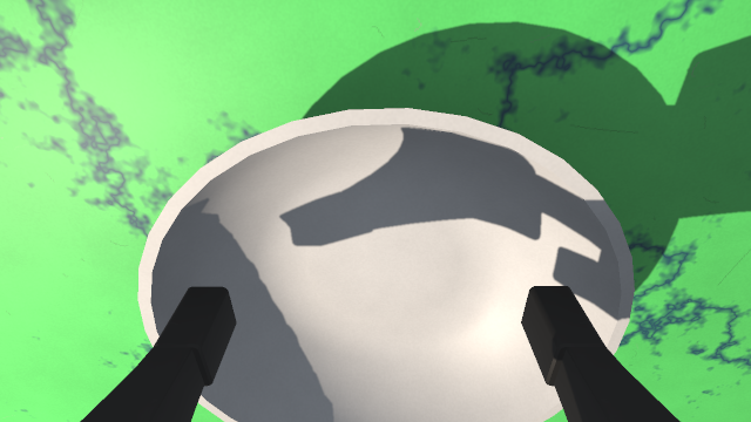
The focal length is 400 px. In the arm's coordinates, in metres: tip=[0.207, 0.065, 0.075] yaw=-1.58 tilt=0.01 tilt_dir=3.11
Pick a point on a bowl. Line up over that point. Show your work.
Bowl: at (385, 267)
Where the gripper would land: (378, 245)
Error right in the picture ≈ 0.002 m
Error up in the picture ≈ -0.009 m
Picture right, in the arm's axes = (cos(yaw), sin(yaw)) = (cos(-1.58), sin(-1.58)) = (-0.009, -1.000)
Picture up, in the arm's axes = (-sin(yaw), cos(yaw)) = (1.000, -0.009)
Move = error right · picture right + error up · picture up = 0.002 · (-0.009, -1.000) + (-0.009) · (1.000, -0.009) = (-0.009, -0.002) m
New position = tip + move = (0.207, 0.065) + (-0.009, -0.002) = (0.198, 0.063) m
Distance to move = √((-0.009)² + (-0.002)²) = 0.009 m
Lined up to begin with (within 0.02 m)? 0.009 < 0.02, so yes
